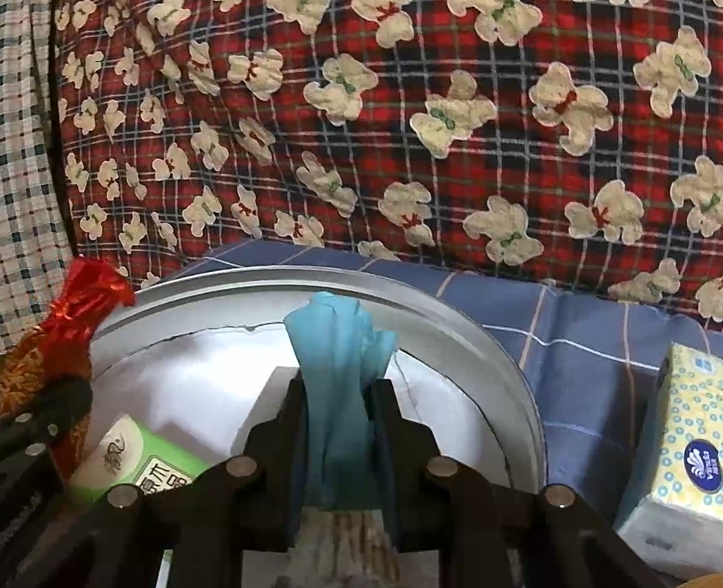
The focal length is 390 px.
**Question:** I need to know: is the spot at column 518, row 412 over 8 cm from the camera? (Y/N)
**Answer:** Y

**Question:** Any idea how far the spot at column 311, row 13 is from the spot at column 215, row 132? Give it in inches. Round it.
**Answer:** 9 in

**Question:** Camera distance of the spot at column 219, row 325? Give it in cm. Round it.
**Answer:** 28 cm

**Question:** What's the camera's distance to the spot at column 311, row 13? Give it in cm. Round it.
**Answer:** 31 cm

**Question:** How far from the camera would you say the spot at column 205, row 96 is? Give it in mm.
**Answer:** 421 mm

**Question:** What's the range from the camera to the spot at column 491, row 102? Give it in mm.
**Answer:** 287 mm

